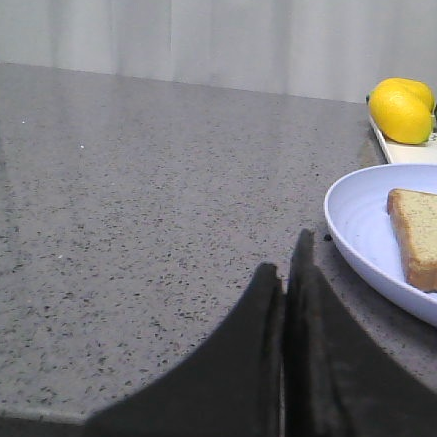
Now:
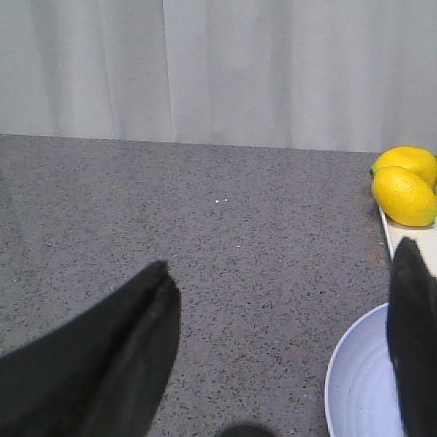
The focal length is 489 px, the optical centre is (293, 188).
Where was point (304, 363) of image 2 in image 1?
[300, 212]
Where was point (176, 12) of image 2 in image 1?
out of view
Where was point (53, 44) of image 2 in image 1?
out of view
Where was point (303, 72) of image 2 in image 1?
[304, 15]
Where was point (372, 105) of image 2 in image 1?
[369, 53]
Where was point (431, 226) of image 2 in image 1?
[424, 144]
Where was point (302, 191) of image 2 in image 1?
[298, 118]
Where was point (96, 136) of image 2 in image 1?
[94, 70]
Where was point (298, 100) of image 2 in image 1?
[297, 44]
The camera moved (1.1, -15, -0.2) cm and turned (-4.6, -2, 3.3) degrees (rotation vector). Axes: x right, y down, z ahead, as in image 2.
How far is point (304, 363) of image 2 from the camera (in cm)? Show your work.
In image 1: (300, 212)
Lens distortion: small
With the camera's turn undone = (300, 212) rotated by (4.6, 2, -3.3) degrees = (317, 172)
Shift in y = 172 − 363 = -191 px
Pixels from centre = 172 − 188 = -16 px
Depth = (focal length × move down − pixels from centre × move ahead) / shift = (489 × (-15) − (-16) × (-0.2)) / (-191) = (-7335 − 3.2) / (-191) = -7338.2 / (-191) = 38.4 cm
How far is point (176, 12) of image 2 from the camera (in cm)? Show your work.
In image 1: out of view, so can't triangulate
Estimated depth ≈ 68.3 cm
